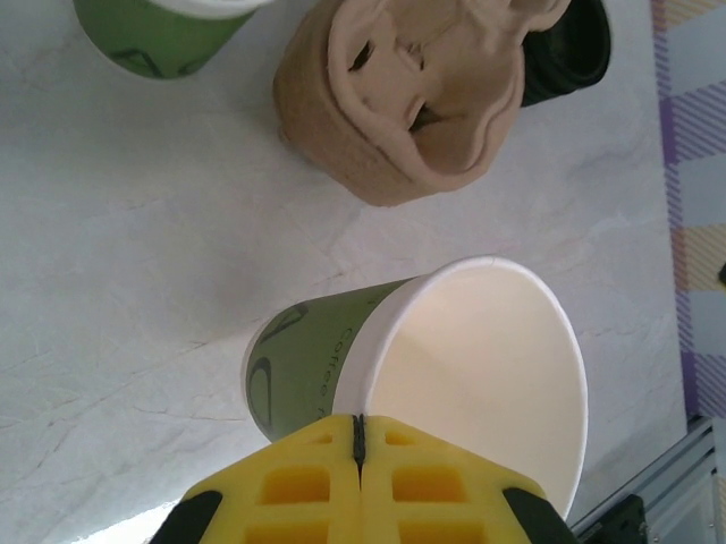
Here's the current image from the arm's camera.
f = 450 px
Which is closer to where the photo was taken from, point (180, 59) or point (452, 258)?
point (180, 59)
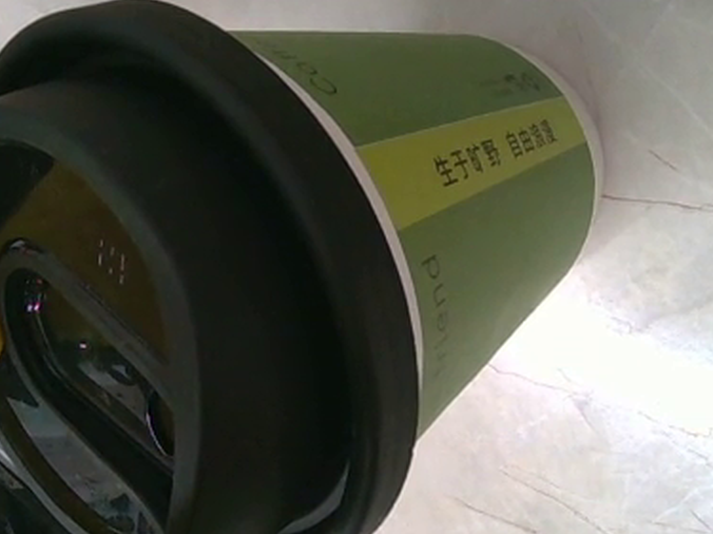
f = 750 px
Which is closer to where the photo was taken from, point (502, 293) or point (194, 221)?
point (194, 221)
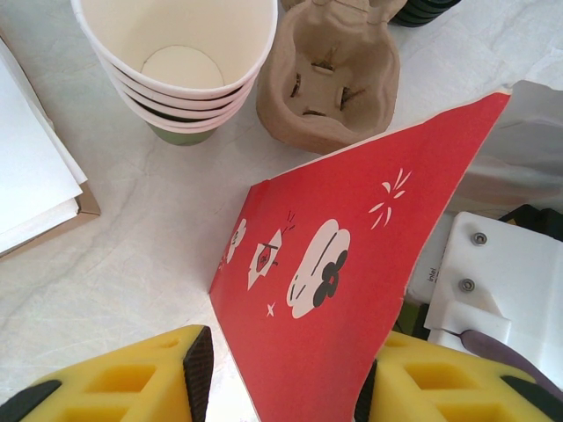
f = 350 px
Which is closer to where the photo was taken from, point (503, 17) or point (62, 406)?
point (62, 406)
